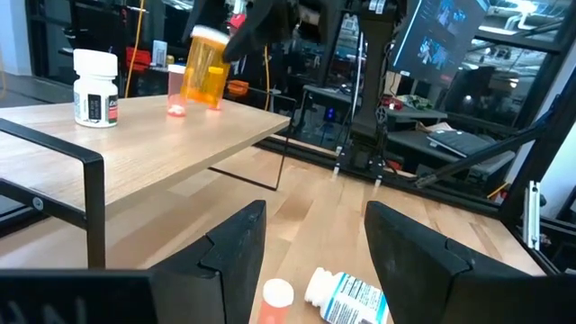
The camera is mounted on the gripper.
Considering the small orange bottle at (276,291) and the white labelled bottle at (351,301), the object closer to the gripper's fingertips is the small orange bottle.
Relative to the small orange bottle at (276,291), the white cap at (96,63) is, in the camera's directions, 162 mm left, 200 mm up and 8 mm forward.
